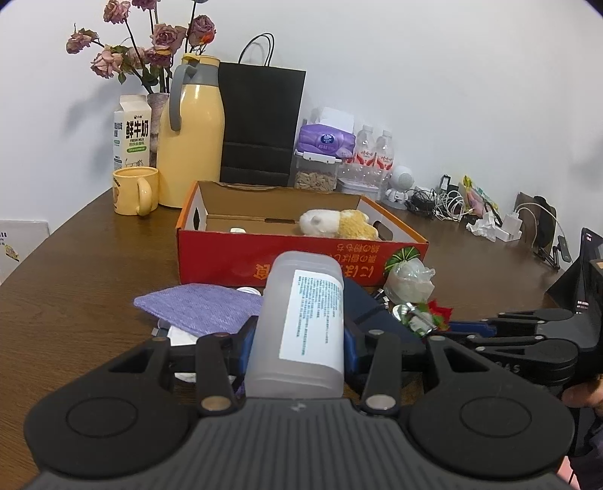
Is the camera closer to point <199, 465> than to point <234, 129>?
Yes.
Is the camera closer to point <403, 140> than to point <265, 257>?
No.
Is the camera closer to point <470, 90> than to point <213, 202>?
No.
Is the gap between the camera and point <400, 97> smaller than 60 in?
Yes.
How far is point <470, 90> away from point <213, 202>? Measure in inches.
37
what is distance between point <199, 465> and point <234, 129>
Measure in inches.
27
